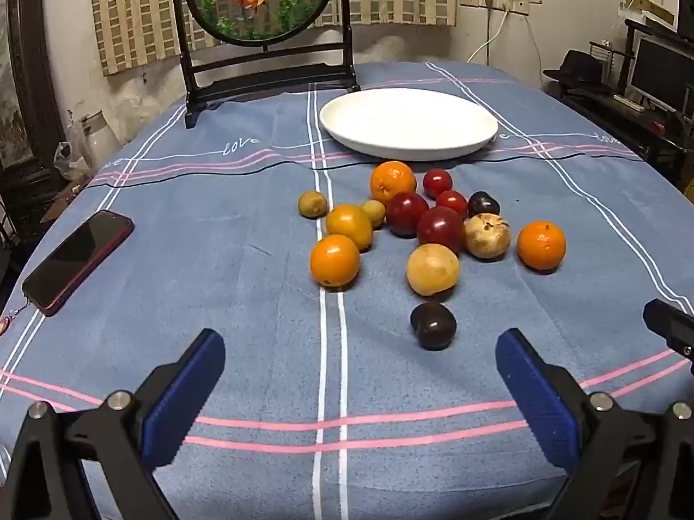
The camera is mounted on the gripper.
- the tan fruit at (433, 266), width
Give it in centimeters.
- 3.8 centimetres.
